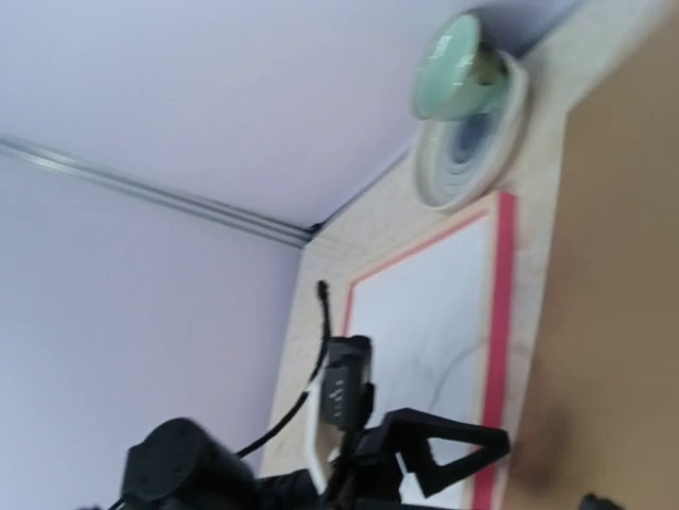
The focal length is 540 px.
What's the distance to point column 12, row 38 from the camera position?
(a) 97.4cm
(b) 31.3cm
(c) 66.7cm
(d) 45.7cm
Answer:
c
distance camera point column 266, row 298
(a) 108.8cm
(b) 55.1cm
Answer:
a
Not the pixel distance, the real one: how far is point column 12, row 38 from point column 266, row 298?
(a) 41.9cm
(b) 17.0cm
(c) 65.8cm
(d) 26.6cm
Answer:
c
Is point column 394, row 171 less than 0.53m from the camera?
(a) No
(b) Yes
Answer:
a
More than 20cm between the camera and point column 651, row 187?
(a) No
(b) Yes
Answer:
b
